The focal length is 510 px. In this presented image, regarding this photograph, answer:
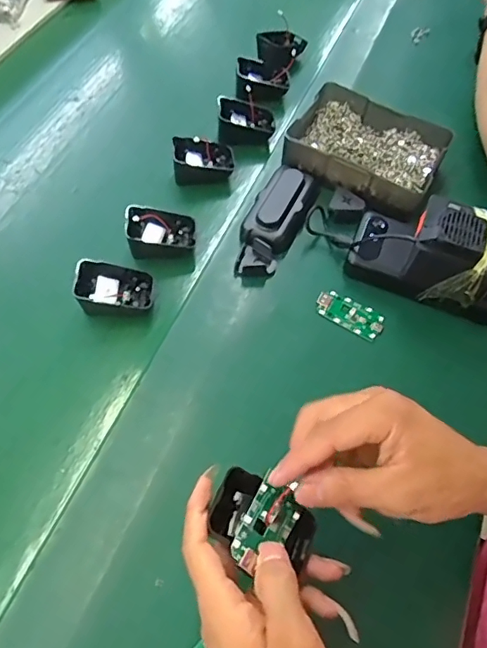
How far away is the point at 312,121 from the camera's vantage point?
0.592 m

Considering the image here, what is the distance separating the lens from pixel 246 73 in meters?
0.640

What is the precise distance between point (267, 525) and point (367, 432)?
8.3 cm

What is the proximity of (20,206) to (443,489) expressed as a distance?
49.5 cm

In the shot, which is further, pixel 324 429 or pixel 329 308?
pixel 329 308

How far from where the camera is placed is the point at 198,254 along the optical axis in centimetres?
53.4

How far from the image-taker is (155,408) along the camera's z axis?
427 millimetres

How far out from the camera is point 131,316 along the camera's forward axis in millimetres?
470

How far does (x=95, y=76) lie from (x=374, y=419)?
0.599 meters

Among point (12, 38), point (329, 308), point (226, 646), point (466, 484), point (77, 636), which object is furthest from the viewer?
point (12, 38)

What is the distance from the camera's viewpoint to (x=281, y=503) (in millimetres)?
319

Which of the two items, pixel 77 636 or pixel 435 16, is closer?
pixel 77 636

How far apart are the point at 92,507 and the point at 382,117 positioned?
0.508m

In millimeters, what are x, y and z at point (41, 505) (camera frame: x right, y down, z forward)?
(-155, 140, 393)

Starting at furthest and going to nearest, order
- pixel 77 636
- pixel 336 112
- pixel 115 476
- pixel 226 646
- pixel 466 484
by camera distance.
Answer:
pixel 336 112 > pixel 115 476 > pixel 77 636 > pixel 466 484 > pixel 226 646

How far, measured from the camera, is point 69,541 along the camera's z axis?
0.369m

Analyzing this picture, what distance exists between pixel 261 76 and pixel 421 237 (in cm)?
33.4

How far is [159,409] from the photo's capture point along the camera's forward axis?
428mm

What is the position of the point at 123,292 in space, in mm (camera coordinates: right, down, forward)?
(-113, -30, 481)

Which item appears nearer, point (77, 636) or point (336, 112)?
point (77, 636)

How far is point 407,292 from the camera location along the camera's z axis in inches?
19.56

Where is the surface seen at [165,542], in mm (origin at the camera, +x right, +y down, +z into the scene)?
(-58, 161, 375)

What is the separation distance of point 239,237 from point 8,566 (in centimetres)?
34.8
